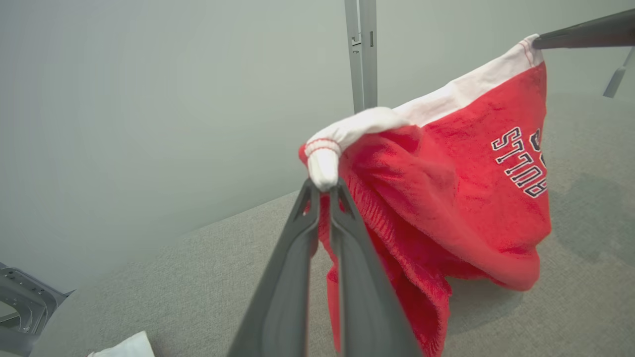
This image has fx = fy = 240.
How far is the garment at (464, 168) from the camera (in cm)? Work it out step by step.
Actual span ≈ 18.2 cm
Edges: (418, 98), (536, 279)
Apparent span = sqrt((536 - 418)^2 + (279 - 98)^2) = 216 px
Distance from the camera = focal length * actual span / apparent span = 240 * 18.2 / 216 = 20.2 cm
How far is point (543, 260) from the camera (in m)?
0.24
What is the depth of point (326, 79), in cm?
60.2
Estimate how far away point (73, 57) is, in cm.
40.6
